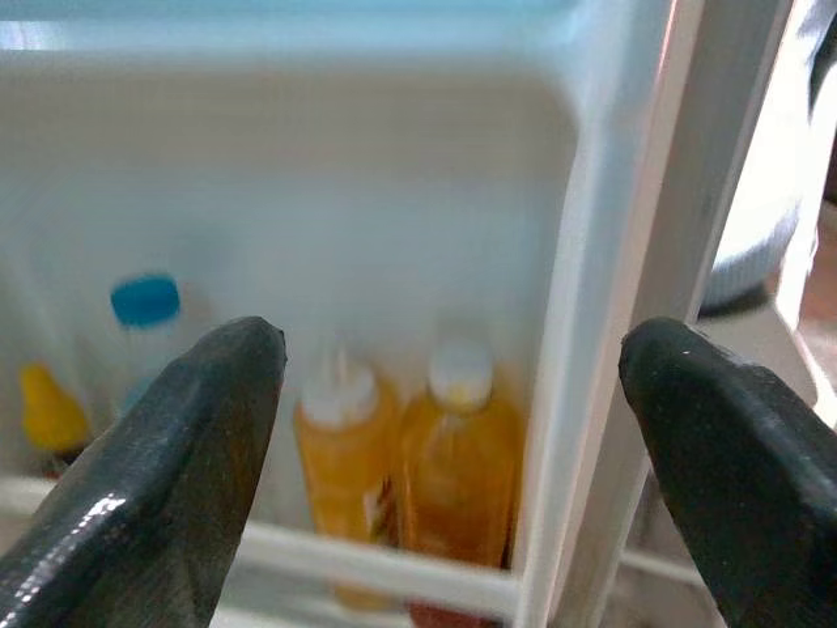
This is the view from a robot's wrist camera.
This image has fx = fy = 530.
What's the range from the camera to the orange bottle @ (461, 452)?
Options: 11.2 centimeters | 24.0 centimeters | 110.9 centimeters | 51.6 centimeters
24.0 centimeters
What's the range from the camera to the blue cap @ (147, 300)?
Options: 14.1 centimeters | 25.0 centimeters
25.0 centimeters
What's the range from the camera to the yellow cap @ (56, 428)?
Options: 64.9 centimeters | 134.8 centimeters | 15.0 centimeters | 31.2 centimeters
31.2 centimeters
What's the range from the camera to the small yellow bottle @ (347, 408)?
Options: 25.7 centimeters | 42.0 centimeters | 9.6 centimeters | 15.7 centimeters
25.7 centimeters
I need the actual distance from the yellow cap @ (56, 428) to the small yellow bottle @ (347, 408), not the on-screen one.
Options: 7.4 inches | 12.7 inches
7.4 inches
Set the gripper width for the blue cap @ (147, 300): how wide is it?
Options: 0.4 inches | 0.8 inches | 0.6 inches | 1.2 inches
1.2 inches
